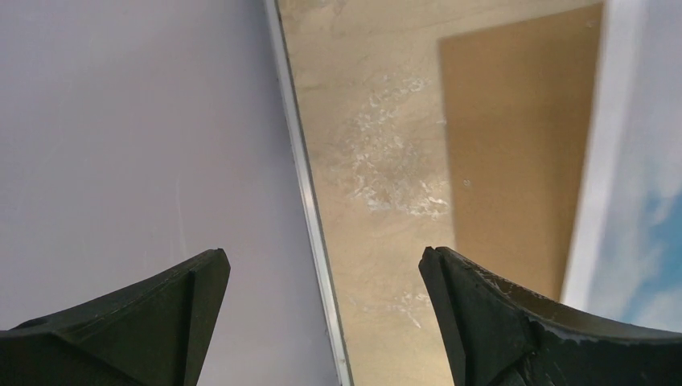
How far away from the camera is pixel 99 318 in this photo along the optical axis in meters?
0.073

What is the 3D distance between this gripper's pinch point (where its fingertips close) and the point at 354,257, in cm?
18.8

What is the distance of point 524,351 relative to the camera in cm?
7.4

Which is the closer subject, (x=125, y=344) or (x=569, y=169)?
(x=125, y=344)

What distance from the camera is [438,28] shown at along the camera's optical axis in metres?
0.272

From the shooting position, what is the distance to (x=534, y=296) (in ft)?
0.300

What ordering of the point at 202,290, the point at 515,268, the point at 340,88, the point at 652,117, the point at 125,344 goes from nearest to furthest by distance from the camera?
the point at 125,344 → the point at 202,290 → the point at 652,117 → the point at 515,268 → the point at 340,88

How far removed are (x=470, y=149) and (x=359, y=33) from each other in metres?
0.136

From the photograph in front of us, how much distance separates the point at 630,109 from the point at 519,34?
0.298 ft

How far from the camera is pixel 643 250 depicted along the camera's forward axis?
0.244 metres

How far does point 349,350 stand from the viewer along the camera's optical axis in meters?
0.352

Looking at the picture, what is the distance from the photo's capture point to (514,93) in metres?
0.259

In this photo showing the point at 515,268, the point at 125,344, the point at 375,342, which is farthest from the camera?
the point at 375,342

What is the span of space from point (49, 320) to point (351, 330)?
0.303 meters

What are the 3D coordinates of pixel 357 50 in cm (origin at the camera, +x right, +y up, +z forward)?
(1.0, 12.7, 29.9)

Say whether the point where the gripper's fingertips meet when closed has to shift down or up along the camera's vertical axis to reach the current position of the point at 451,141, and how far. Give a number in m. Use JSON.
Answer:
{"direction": "up", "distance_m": 0.069}

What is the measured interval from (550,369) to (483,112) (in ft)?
0.775

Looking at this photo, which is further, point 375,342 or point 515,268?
point 375,342

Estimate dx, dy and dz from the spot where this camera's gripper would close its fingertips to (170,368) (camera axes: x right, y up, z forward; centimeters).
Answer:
(-4.3, -2.5, -4.8)

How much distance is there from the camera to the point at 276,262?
1.078 ft

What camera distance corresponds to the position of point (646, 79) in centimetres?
22.8

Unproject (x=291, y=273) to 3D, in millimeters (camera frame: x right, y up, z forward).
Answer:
(-55, -77, 347)

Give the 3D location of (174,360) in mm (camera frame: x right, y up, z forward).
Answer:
(-51, -48, 101)

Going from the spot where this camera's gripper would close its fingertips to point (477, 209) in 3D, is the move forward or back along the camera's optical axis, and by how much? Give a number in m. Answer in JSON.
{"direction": "forward", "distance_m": 0.134}

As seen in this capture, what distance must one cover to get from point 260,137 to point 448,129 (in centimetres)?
17.0

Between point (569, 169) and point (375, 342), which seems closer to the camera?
point (569, 169)

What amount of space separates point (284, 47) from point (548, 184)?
25.8 cm
